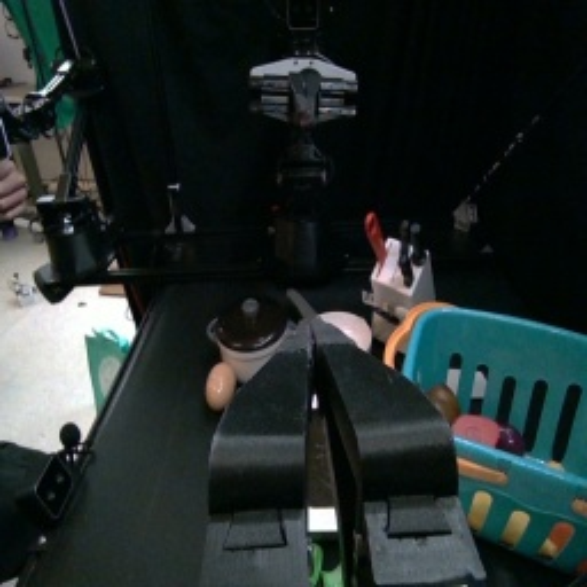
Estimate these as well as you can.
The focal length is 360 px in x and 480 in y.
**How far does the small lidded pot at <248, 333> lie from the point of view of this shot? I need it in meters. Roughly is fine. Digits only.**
0.54

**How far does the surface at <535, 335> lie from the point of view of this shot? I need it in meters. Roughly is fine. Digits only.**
0.44

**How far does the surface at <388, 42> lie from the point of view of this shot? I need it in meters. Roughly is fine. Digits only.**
0.78

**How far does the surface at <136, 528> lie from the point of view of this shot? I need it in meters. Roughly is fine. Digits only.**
0.41

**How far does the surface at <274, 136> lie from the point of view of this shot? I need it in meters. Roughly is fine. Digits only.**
0.83

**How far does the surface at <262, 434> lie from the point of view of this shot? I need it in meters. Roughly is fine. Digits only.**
0.07

